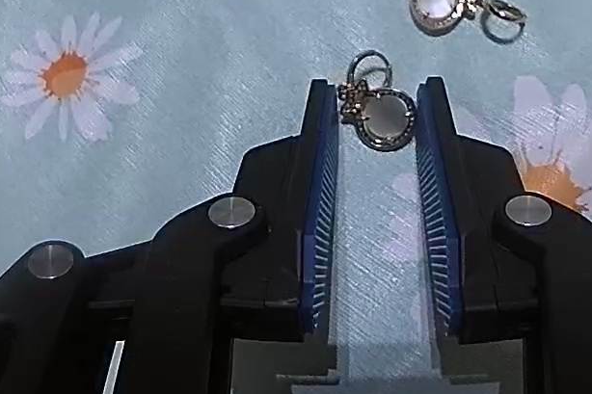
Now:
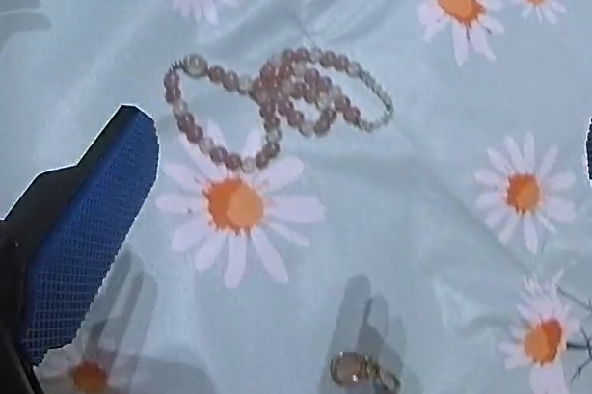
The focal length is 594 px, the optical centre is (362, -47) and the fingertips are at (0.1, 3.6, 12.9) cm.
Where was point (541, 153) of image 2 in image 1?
out of view
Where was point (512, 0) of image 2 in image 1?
out of view
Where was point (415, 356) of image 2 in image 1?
out of view
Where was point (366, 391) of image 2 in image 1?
[475, 38]
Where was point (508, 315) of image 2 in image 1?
out of view
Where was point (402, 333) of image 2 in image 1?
out of view
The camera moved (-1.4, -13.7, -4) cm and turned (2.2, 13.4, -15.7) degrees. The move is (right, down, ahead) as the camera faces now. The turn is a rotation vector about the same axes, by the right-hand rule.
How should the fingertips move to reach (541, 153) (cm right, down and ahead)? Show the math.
Match in image 1: out of view, so can't triangulate
Depth ≈ 26.7 cm
Right of the camera ≈ 8.6 cm
Down from the camera ≈ 9.7 cm
From the fingertips = (right, down, depth) - fingertips = (8.6, 9.7, 26.7) - (0.1, 3.6, 12.9) = (8.5, 6.1, 13.8) cm
Between the fingers? no
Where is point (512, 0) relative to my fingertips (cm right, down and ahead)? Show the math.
Match in image 1: out of view, so can't triangulate
Depth ≈ 31.8 cm
Right of the camera ≈ 8.2 cm
Down from the camera ≈ 2.6 cm
From the fingertips = (right, down, depth) - fingertips = (8.2, 2.6, 31.8) - (0.1, 3.6, 12.9) = (8.1, -1.0, 18.9) cm
Between the fingers? no
